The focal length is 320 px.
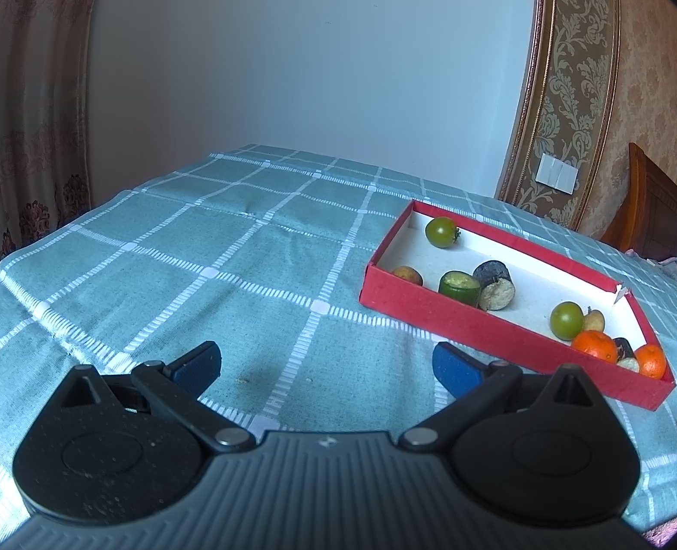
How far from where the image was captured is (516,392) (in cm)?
8.2

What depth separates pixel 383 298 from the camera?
22.5 centimetres

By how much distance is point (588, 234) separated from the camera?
0.98 meters

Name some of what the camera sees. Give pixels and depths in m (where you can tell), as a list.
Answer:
- shallow red tray (466, 327): 0.208 m
- curtain (35, 121)

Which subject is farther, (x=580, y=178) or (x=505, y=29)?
(x=580, y=178)

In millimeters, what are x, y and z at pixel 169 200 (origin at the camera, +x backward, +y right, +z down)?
(-335, -198, -87)

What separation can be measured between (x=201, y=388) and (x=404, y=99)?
83.7 centimetres

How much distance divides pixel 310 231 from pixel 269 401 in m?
0.21

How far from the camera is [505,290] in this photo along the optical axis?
0.802 feet

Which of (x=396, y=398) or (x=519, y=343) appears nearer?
(x=396, y=398)

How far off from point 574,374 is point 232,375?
16.1cm

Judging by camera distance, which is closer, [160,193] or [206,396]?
[206,396]

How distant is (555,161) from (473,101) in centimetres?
32.0

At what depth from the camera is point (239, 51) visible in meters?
0.65

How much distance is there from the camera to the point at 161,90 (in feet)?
2.20

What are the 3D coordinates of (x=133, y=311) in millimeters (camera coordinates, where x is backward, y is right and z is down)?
(-182, -136, 25)

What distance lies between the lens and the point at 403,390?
0.18 meters

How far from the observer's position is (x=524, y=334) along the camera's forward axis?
0.19 m
